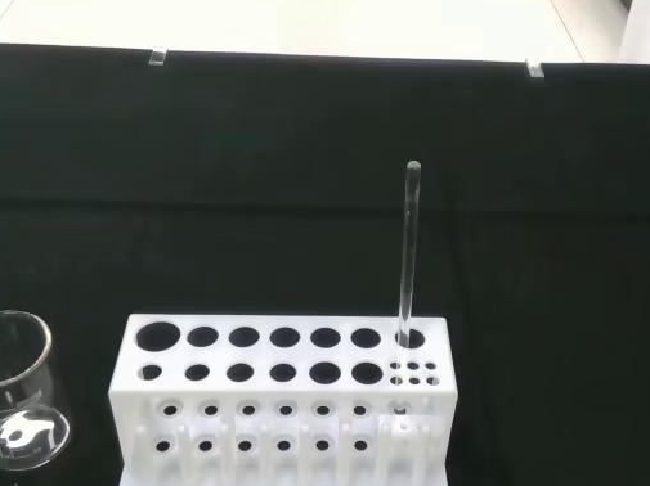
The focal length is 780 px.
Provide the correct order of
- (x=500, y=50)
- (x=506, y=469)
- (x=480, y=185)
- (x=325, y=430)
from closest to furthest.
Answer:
(x=325, y=430) → (x=506, y=469) → (x=480, y=185) → (x=500, y=50)

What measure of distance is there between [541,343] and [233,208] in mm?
334

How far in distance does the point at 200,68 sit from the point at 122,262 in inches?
14.79

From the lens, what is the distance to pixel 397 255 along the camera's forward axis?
2.484 feet

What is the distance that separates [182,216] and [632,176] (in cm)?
49.2

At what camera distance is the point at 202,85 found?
99.5 centimetres

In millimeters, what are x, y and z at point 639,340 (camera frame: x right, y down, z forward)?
(274, 85, 678)

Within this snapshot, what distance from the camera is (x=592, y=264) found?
753 mm

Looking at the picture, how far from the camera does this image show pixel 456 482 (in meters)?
0.567

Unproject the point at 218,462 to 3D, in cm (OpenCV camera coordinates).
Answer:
(-7.3, 15.0, 54.0)

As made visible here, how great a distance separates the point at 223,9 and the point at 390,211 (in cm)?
211.2

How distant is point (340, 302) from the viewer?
706mm

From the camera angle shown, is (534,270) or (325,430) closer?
(325,430)

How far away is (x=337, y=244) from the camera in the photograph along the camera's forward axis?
0.767 meters

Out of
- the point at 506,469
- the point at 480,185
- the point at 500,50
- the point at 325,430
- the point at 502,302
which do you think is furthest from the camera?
the point at 500,50

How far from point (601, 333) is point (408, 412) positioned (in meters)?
0.244

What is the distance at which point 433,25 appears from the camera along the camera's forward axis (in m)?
2.700

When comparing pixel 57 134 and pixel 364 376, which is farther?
pixel 57 134

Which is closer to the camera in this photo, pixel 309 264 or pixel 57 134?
pixel 309 264

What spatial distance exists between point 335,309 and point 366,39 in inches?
80.30

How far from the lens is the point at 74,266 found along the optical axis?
2.414 feet

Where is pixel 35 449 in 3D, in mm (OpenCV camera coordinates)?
(-203, 146, 567)

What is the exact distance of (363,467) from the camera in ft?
1.825
